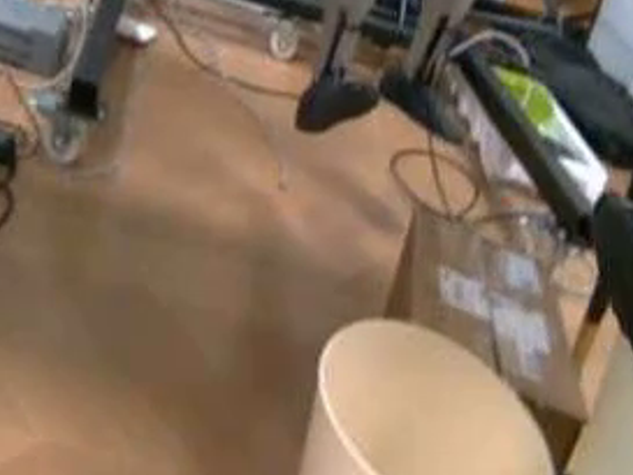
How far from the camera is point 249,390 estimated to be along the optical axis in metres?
1.083

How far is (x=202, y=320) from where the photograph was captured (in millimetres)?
1155

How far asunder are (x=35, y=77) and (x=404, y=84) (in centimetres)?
76.6

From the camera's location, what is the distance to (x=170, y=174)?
56.43 inches

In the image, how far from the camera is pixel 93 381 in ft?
3.235

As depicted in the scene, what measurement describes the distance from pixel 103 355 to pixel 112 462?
0.512 ft

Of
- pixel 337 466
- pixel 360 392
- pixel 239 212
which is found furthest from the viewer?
pixel 239 212

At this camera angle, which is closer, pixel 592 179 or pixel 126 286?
pixel 126 286

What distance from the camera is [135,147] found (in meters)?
1.458

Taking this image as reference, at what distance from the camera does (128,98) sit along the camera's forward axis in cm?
159.8

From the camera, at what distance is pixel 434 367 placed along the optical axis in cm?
83.4

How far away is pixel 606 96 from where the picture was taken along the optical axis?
2272 millimetres

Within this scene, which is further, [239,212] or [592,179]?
[592,179]

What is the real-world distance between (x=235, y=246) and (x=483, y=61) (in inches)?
38.12

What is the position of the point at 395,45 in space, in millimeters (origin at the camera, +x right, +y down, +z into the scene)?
(209, -403, 2129)

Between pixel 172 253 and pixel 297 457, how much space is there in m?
0.376

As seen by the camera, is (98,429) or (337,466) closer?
(337,466)

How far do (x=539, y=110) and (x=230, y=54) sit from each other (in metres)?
0.815

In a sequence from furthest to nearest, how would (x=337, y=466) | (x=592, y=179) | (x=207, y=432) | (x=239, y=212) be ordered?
(x=592, y=179) > (x=239, y=212) > (x=207, y=432) > (x=337, y=466)

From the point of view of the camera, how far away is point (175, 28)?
194.1 cm

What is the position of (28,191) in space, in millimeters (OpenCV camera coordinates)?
(-497, -60, 1238)

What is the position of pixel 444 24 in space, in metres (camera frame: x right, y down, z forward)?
(0.227, -0.295, 1.419)

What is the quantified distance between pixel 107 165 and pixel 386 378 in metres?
0.745
